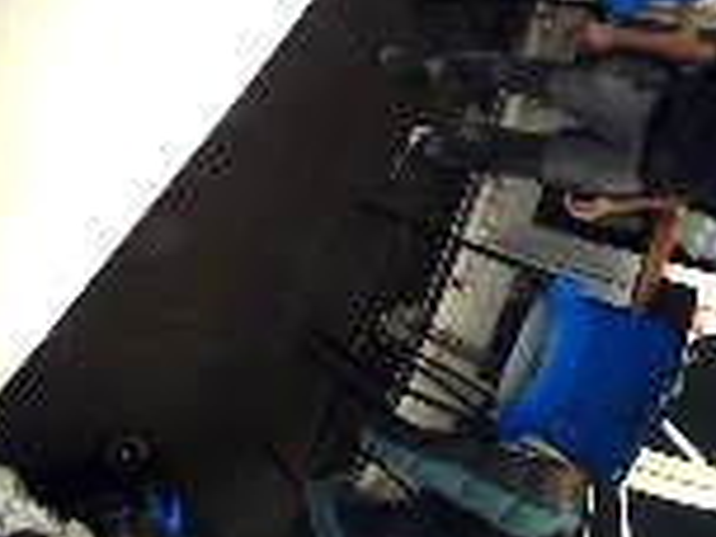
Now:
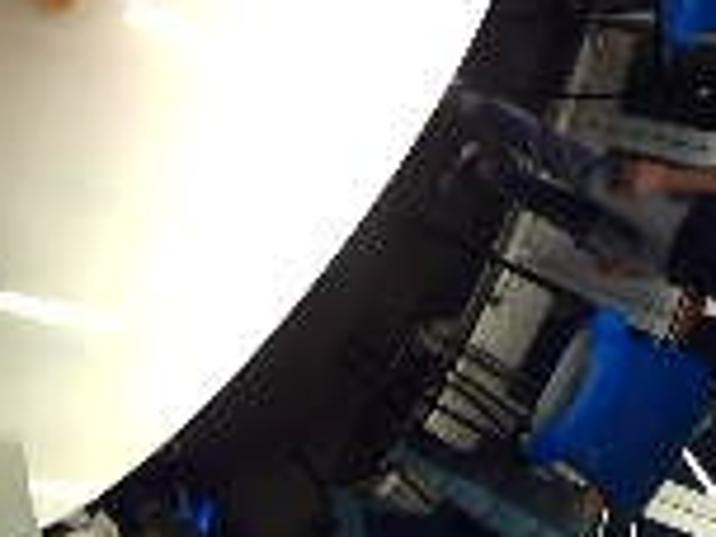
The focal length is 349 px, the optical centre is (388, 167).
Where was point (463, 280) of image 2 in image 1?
[424, 263]
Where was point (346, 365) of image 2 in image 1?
[309, 356]
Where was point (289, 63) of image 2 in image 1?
out of view
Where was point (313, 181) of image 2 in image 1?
[163, 83]
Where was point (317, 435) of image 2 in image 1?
[289, 431]
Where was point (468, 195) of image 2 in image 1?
[420, 175]
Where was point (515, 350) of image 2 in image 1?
[482, 332]
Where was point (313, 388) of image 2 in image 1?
[278, 383]
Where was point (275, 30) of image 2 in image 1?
out of view
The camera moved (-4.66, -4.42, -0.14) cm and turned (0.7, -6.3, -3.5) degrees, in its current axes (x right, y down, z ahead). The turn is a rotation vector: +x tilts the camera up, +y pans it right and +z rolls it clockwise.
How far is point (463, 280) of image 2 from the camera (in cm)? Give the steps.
Same point in image 1: (424, 263)
Lens distortion: small
Without the rotation = (424, 263) rotated by (-0.7, 6.3, 3.5) degrees = (457, 273)
Parallax in y = 273 − 280 = -7 px, too small to triangulate
Depth by eye ≈ 178.3 cm
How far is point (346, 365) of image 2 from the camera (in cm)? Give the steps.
Same point in image 1: (309, 356)
Lens distortion: too large to triangulate
Depth by eye ≈ 124.3 cm
